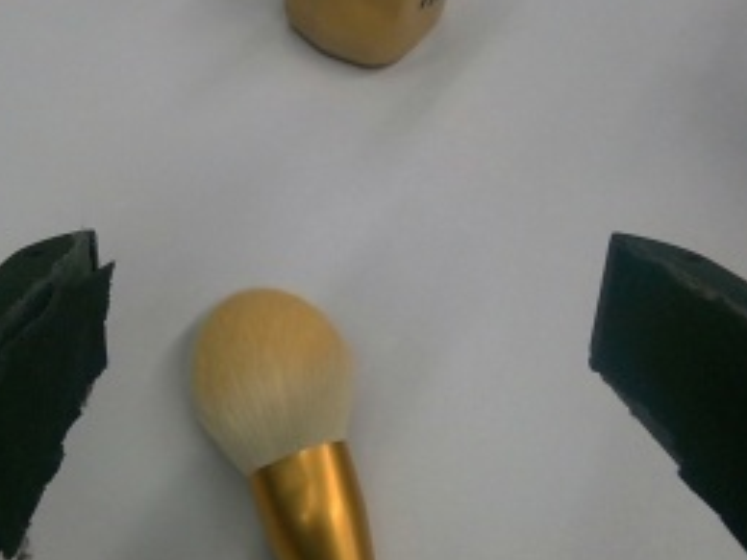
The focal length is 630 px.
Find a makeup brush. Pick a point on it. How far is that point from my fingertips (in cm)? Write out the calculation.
Where the fingertips would meet: at (347, 267), depth: about 11.4 cm
Makeup brush: at (269, 362), depth: about 17.3 cm
Forward = object depth - fingertip depth = 17.3 - 11.4 = 5.9 cm
Right of the fingertips: about -1.6 cm
Down from the fingertips: about 3.0 cm
Distance = sqrt(forward^2 + right^2 + down^2) = sqrt(5.9^2 + (-1.6)^2 + 3.0^2) = 6.8 cm
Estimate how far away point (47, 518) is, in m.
0.175
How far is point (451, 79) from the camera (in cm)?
28.7
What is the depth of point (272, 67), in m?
0.283
